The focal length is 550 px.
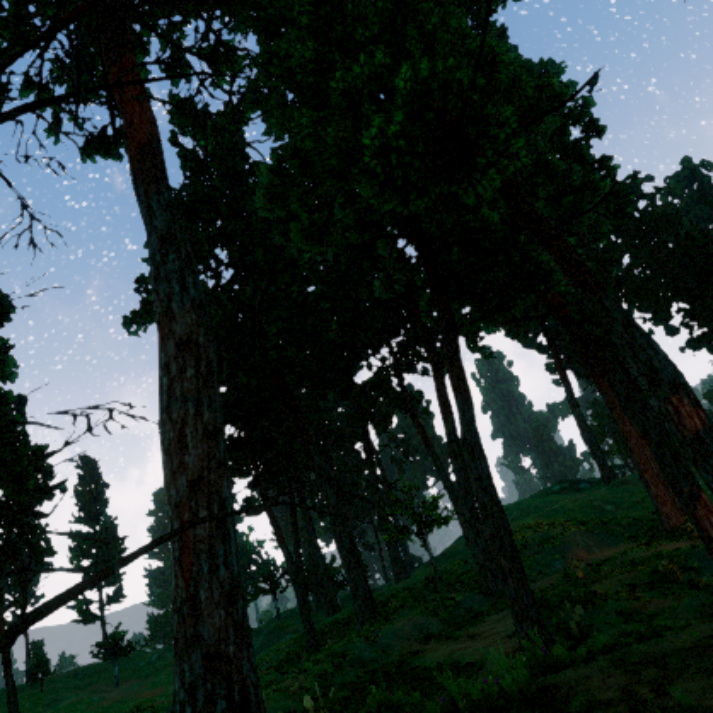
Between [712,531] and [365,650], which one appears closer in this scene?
[712,531]

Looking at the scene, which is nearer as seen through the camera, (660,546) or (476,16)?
(476,16)

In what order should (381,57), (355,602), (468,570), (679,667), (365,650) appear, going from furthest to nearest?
(468,570) → (355,602) → (365,650) → (381,57) → (679,667)

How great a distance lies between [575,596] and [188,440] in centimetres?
1344

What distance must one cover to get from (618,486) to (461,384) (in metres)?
33.3

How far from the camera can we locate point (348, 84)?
13151 millimetres

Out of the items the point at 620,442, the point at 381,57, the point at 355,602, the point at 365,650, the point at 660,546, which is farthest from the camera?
the point at 620,442

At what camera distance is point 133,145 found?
11.4 meters

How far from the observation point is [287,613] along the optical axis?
61985mm

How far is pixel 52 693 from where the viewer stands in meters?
47.4

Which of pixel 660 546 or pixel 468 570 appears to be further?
pixel 468 570

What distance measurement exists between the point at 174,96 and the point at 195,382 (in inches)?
584

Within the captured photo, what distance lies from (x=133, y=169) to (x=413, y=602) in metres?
20.0

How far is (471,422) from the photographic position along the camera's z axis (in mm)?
14538

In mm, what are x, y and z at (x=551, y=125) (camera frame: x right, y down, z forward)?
(7358, -8886, 22089)

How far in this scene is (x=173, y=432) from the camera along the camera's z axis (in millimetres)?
8799

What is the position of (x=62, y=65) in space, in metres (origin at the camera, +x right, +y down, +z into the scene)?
(-12.29, -12.11, 21.48)

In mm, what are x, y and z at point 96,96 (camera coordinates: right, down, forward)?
(-10125, -10081, 20141)

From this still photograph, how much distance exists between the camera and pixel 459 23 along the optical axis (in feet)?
44.7

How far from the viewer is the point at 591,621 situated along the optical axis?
15094 mm

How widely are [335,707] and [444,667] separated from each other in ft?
9.36

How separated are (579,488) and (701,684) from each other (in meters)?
48.9

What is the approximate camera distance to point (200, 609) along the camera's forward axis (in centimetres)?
756
